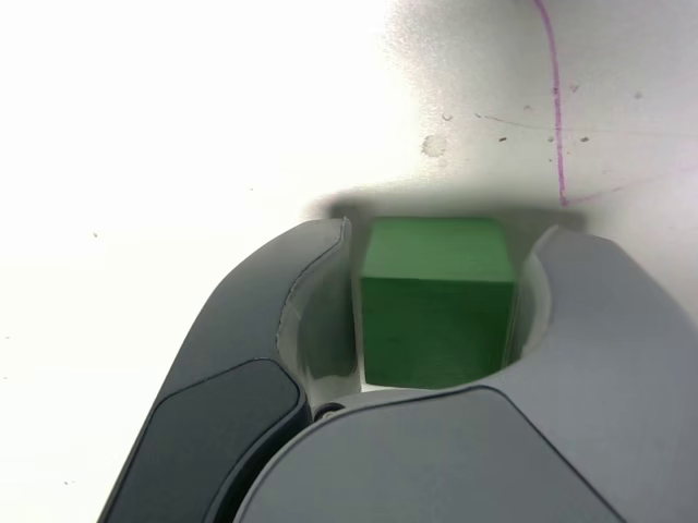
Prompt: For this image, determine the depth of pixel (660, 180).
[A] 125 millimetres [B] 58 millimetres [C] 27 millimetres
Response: A

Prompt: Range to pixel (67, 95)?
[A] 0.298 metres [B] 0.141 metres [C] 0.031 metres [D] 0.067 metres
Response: B

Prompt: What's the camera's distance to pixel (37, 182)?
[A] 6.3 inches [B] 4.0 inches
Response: A

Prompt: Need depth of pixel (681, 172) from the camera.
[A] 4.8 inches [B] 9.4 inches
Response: A

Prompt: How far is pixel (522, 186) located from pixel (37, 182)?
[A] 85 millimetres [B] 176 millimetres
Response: B

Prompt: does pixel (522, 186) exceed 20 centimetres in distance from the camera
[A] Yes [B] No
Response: B

